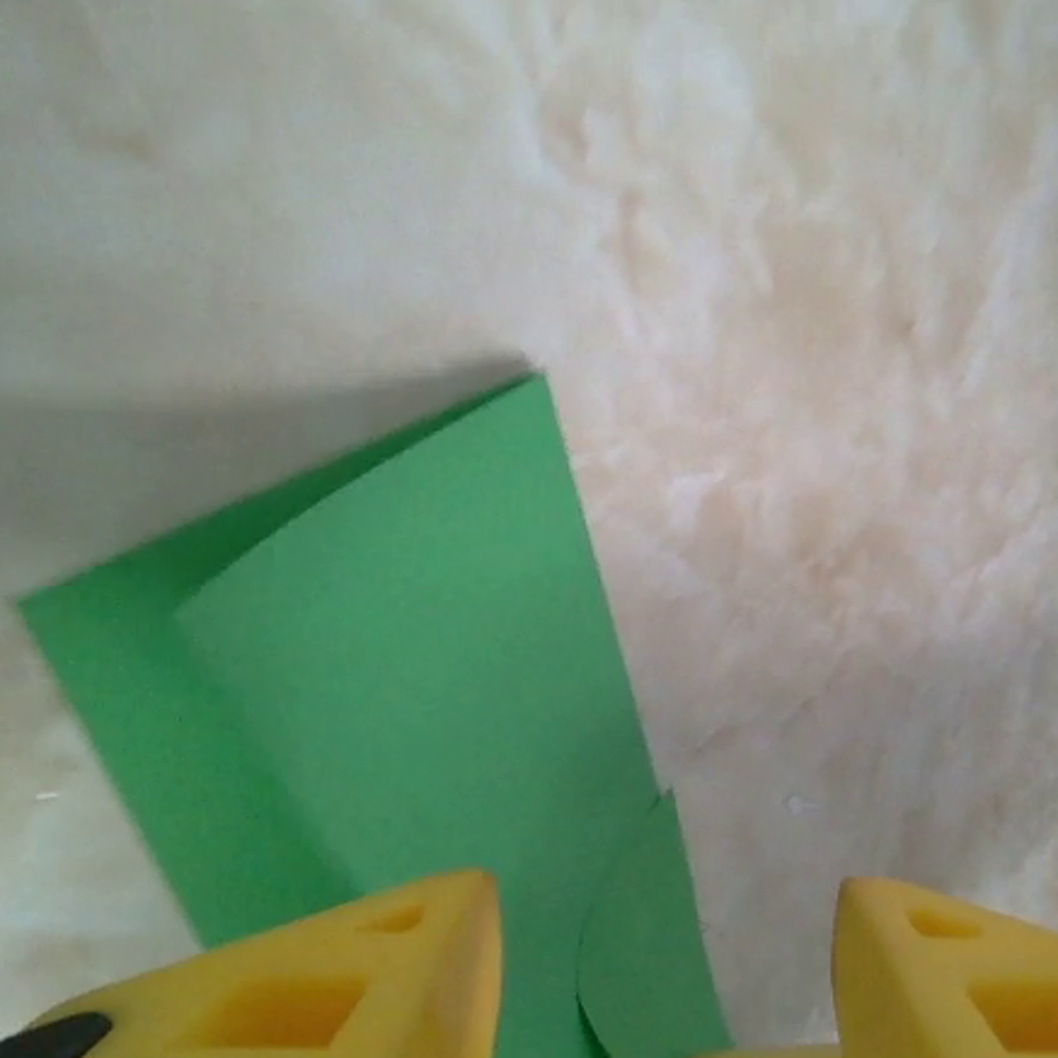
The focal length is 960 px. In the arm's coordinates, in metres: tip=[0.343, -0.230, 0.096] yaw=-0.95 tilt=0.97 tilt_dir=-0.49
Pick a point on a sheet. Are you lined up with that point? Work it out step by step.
Sheet: pixel (386, 688)
Going straight down, the gripper lands at: (237, 775)
Offset right in the picture: about 0.026 m
Offset up in the picture: about 0.010 m
Picture right, in the arm's axes = (cos(yaw), sin(yaw)) = (cos(-0.95), sin(-0.95)) = (0.582, -0.813)
Picture up, in the arm's axes = (-sin(yaw), cos(yaw)) = (0.813, 0.582)
Move = offset right * picture right + offset up * picture up = 0.026 * (0.582, -0.813) + 0.010 * (0.813, 0.582) = (0.023, -0.015) m
New position = tip + move = (0.343, -0.230) + (0.023, -0.015) = (0.366, -0.245) m
Distance to move = sqrt(0.023^2 + (-0.015)^2) = 0.027 m
Lined up (within 0.02 m)? 0.027 >= 0.02, so no
